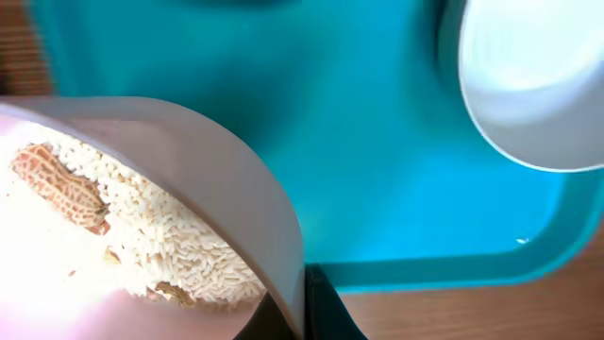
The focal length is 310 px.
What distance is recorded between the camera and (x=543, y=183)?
193 mm

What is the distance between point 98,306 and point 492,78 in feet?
0.718

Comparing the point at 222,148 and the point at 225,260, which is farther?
the point at 225,260

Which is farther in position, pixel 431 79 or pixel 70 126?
pixel 431 79

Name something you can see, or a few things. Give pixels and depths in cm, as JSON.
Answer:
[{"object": "white dish", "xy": [189, 150], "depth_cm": 7.8}, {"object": "teal tray", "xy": [378, 170], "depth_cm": 18.9}]

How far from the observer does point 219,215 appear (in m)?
0.066

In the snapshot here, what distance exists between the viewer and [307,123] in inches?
6.99

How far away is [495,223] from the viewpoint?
0.203 metres

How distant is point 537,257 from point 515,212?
0.035m

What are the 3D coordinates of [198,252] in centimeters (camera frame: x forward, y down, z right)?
(12.4, 3.3, -4.2)

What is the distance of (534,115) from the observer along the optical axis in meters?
0.169

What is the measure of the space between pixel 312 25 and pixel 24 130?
12.9cm

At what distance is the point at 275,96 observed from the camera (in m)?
0.172

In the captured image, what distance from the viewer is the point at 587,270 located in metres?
0.222

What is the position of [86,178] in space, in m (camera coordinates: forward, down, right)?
(0.110, 0.003, -0.079)

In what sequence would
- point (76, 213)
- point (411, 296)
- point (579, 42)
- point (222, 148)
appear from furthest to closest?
1. point (411, 296)
2. point (579, 42)
3. point (76, 213)
4. point (222, 148)

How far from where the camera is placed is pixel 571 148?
150mm

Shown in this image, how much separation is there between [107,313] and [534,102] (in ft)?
0.774
